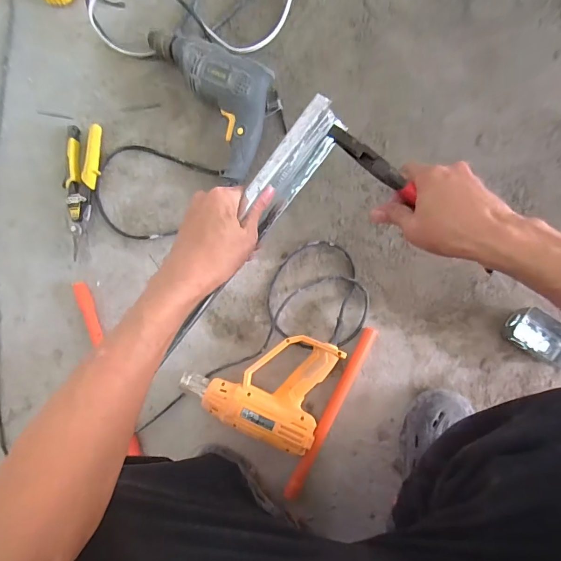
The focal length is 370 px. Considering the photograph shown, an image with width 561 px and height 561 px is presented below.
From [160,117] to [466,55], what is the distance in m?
0.549

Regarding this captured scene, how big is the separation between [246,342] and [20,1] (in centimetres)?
82.2

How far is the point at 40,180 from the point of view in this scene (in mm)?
722

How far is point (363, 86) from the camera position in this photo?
2.318 ft

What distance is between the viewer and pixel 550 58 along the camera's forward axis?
0.698 meters

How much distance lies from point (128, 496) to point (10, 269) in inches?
24.68

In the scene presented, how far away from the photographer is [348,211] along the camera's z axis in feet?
2.203

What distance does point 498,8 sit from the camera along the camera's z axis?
714mm

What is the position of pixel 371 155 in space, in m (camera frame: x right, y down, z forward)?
(0.089, -0.119, 0.389)

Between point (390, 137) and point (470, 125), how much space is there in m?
0.129

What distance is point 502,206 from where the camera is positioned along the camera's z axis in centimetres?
33.0

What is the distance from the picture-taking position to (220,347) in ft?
2.120

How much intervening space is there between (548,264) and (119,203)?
0.674 m

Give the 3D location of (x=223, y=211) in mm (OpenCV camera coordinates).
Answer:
(-53, -60, 347)

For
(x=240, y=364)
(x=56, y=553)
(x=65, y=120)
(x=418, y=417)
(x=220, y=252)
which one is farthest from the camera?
(x=65, y=120)

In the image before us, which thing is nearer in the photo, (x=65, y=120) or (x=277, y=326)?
(x=277, y=326)

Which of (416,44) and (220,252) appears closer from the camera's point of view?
(220,252)

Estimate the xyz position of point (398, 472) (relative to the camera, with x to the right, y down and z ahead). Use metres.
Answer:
(0.196, 0.326, 0.592)

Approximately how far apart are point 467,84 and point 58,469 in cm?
79.0

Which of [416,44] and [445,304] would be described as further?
[416,44]

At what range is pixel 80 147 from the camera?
0.719 meters

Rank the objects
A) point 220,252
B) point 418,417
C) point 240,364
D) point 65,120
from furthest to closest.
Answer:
1. point 65,120
2. point 240,364
3. point 418,417
4. point 220,252

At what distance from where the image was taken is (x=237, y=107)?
0.662 meters
